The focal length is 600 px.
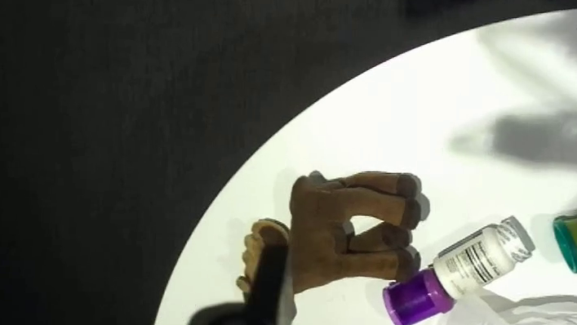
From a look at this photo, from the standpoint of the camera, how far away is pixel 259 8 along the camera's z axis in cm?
139.6

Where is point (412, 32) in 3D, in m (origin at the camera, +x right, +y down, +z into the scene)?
(0.273, -0.285, 1.304)

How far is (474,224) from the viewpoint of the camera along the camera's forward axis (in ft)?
1.88

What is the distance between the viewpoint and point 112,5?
150.4 centimetres

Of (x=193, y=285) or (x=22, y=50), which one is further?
(x=22, y=50)

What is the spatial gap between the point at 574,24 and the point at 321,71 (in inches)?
34.94

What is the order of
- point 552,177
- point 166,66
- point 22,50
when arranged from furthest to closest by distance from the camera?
point 22,50
point 166,66
point 552,177

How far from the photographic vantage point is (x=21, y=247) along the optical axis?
1743 millimetres

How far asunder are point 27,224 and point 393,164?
1406 millimetres

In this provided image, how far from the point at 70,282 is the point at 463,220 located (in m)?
1.41

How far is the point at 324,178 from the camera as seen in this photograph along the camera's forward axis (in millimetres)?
612

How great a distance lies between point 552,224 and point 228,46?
3.361 feet

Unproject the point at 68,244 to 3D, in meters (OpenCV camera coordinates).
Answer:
(-0.595, 0.226, 1.691)

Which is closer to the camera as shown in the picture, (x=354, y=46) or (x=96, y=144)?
(x=354, y=46)

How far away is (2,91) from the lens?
164.5 centimetres

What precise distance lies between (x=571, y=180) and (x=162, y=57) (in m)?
1.14

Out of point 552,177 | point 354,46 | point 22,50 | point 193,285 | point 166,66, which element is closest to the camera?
point 552,177

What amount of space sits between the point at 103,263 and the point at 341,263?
1.25 meters

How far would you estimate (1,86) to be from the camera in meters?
1.65

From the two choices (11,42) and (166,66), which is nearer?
(166,66)

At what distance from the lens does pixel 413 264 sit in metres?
0.57

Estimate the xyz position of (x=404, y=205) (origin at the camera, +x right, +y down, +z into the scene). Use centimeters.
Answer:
(10.7, 4.0, 54.3)

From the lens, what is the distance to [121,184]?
160.0 centimetres
